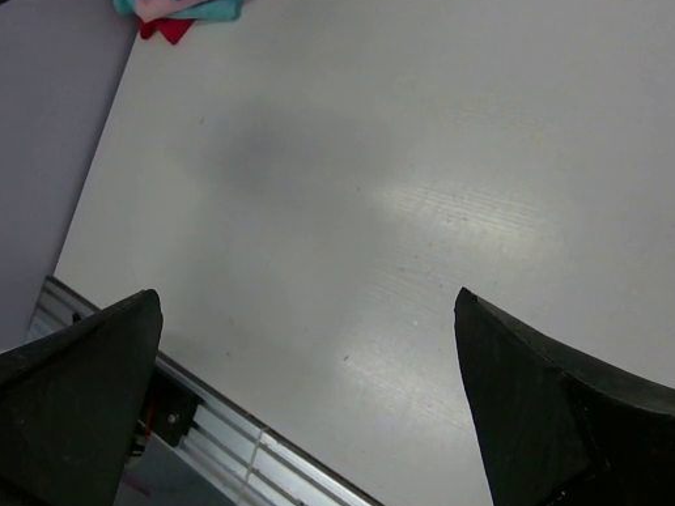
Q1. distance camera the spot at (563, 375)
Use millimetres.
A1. 87 millimetres

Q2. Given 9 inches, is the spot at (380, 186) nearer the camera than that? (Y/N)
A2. N

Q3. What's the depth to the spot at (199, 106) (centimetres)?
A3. 71.4 centimetres

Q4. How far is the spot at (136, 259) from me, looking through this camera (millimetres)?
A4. 732 millimetres

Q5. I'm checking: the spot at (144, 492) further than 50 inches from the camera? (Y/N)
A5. N

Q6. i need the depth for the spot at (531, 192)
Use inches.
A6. 18.4 inches

